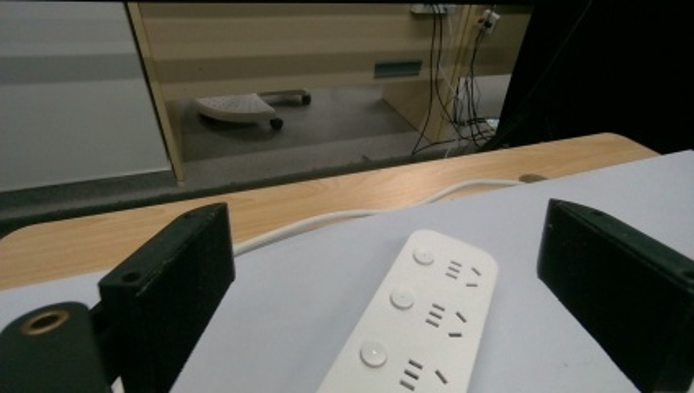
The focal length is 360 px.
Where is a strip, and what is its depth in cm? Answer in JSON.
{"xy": [413, 320], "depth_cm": 21.4}
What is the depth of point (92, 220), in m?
0.34
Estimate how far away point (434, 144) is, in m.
1.76
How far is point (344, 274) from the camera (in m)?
0.28
